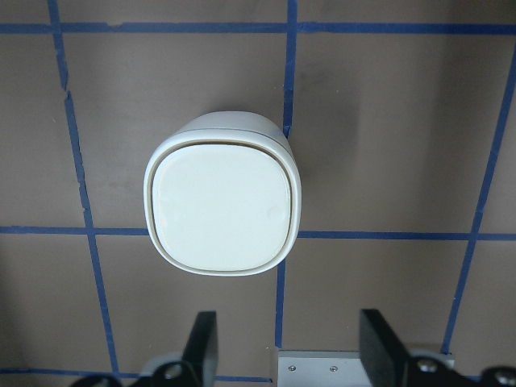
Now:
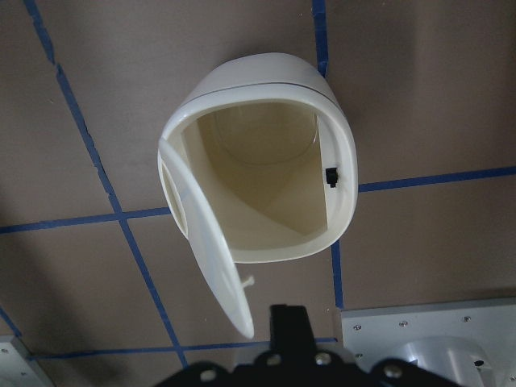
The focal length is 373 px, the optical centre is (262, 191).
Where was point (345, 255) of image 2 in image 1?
[288, 295]
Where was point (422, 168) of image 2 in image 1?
[358, 224]
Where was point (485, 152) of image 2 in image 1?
[409, 218]
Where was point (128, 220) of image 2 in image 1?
[96, 236]
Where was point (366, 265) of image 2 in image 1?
[305, 307]
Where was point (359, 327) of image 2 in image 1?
[293, 368]
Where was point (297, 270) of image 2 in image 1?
[243, 304]
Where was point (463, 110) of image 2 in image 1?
[392, 181]
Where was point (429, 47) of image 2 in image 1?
[369, 128]
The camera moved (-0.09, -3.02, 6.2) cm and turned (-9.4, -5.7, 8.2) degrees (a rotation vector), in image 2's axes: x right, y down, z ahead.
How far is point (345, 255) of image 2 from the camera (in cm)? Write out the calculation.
In image 1: (288, 295)
Lens distortion: small
Without the rotation = (288, 295) rotated by (9.4, 5.7, -8.2) degrees = (334, 225)
Shift in y = 225 − 255 = -30 px
Pixels from centre = 225 − 191 = 34 px
Depth = (focal length × move down − pixels from centre × move ahead) / shift = (373 × (-3.02) − 34 × 6.2) / (-30) = (-1126.46 − 210.8) / (-30) = -1337.26 / (-30) = 44.6 cm
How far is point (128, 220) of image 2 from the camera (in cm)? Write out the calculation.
In image 1: (96, 236)
Lens distortion: small
Without the rotation = (96, 236) rotated by (9.4, 5.7, -8.2) degrees = (144, 194)
Shift in y = 194 − 220 = -26 px
Pixels from centre = 194 − 191 = 3 px
Depth = (focal length × move down − pixels from centre × move ahead) / shift = (373 × (-3.02) − 3 × 6.2) / (-26) = (-1126.46 − 18.6) / (-26) = -1145.06 / (-26) = 44.0 cm
